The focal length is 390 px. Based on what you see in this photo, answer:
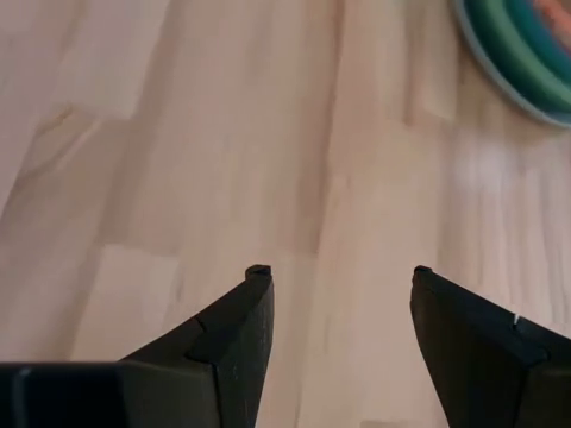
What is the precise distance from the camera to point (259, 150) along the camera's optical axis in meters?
0.277

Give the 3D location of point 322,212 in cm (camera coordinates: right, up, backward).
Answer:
(2.8, 0.1, -28.3)

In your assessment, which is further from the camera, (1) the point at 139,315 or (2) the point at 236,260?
(2) the point at 236,260

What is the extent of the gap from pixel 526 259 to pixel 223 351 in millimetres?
382

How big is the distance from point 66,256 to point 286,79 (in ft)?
0.640

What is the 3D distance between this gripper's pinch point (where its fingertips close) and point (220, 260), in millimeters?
150

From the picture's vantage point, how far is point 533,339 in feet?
0.210

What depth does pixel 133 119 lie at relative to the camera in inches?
9.81

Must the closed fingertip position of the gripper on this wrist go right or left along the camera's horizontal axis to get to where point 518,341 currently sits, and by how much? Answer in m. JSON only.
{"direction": "right", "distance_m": 0.022}

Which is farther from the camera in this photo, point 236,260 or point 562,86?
point 562,86

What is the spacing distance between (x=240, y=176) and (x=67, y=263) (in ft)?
0.373

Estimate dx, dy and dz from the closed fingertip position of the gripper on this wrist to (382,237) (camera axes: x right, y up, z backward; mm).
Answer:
(58, 1, -190)

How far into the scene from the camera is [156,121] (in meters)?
0.254

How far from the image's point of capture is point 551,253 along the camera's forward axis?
37.3 centimetres

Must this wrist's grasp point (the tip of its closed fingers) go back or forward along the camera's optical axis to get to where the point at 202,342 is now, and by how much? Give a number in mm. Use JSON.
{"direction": "back", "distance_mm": 43}

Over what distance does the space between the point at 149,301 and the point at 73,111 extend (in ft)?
0.398

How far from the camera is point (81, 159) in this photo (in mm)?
231

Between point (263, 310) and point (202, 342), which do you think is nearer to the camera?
point (202, 342)

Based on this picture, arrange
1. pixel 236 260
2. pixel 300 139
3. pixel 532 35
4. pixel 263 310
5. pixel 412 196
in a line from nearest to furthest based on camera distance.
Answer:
pixel 263 310 → pixel 236 260 → pixel 300 139 → pixel 412 196 → pixel 532 35

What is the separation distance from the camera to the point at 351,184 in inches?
11.80

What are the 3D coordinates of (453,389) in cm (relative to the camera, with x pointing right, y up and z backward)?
(3.7, -3.8, -8.2)

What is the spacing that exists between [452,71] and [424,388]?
30.4 cm

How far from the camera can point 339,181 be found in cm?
29.6

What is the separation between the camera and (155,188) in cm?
24.3

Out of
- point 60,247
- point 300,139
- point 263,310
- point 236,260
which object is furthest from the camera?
point 300,139

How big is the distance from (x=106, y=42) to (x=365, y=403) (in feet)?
0.962

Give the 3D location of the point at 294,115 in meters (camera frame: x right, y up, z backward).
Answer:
(0.007, 0.075, -0.296)
